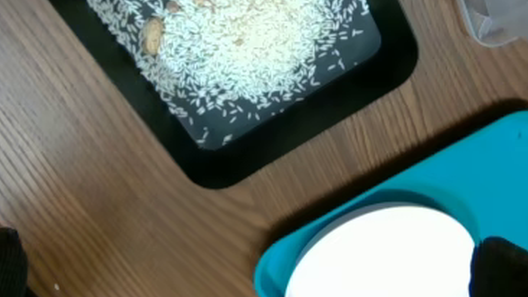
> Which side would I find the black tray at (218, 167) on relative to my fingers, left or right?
left
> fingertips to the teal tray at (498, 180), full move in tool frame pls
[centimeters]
22.8cm right / 19.4cm down / 28.1cm forward
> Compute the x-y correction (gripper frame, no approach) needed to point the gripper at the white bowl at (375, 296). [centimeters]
12.1cm right / 31.1cm down
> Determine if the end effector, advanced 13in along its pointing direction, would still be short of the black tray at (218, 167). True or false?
false
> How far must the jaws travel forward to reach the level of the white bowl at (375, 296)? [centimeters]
25.1cm
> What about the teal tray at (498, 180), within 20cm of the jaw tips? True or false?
false
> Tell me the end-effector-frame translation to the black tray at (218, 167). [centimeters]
2.6cm left / 14.2cm down / 22.9cm forward
